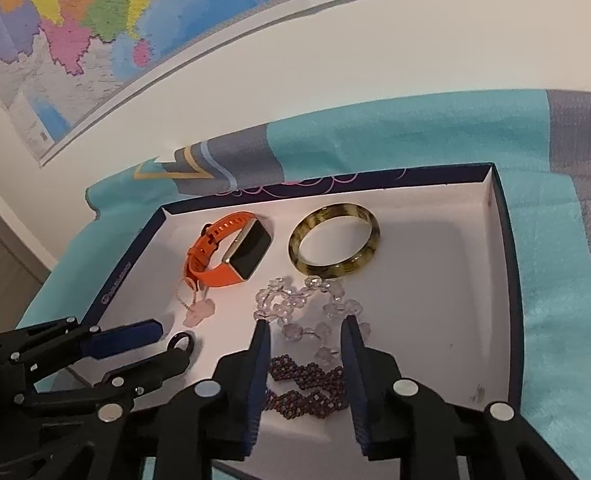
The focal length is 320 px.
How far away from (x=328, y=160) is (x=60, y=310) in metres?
0.369

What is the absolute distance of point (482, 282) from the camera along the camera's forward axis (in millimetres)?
148

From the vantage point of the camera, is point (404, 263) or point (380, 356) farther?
point (404, 263)

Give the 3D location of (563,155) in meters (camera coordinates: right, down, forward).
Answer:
(0.212, -0.070, 0.184)

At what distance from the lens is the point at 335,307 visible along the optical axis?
174mm

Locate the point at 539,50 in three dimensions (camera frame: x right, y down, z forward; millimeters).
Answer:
(183, -146, 159)

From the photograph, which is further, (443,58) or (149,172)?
(149,172)

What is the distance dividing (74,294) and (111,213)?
0.188 metres

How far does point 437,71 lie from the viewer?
213 mm

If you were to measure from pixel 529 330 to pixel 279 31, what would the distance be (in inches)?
10.99

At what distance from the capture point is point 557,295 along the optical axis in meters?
0.122

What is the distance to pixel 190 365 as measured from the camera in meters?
0.189

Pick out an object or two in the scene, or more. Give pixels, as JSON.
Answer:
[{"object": "purple beaded bracelet", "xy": [305, 385]}]

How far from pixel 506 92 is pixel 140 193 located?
47.1 centimetres

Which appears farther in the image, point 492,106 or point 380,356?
point 492,106

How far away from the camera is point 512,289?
11.6cm

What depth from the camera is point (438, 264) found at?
0.168 meters

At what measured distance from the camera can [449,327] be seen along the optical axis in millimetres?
141
